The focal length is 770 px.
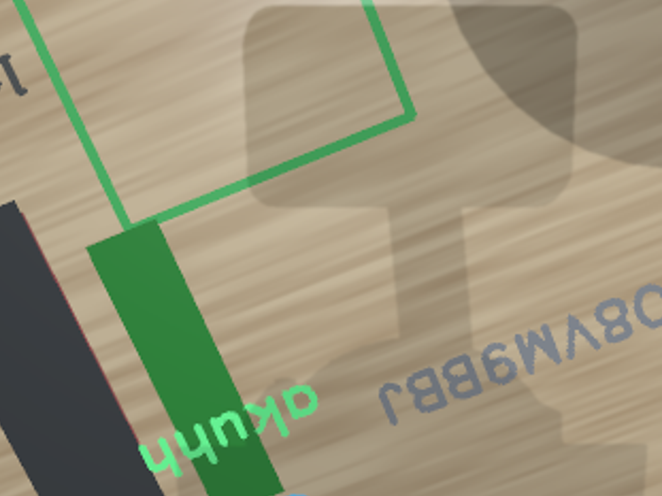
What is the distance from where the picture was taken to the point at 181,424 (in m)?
0.18

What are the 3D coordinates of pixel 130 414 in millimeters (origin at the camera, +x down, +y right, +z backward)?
(37, -45, -180)

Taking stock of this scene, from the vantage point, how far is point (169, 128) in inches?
6.39

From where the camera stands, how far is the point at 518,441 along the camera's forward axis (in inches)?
6.99

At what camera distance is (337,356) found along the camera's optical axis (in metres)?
0.17

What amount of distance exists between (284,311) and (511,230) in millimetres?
53

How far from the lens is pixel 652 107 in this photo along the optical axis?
0.16 metres

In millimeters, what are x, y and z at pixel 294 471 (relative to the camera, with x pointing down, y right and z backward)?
(51, -8, -182)

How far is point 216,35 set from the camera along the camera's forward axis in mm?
157

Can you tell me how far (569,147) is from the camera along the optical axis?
159 millimetres

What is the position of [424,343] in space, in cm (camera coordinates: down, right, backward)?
(2.1, 2.1, -17.2)

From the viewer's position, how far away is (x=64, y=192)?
6.57 inches

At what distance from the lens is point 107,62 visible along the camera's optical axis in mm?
159
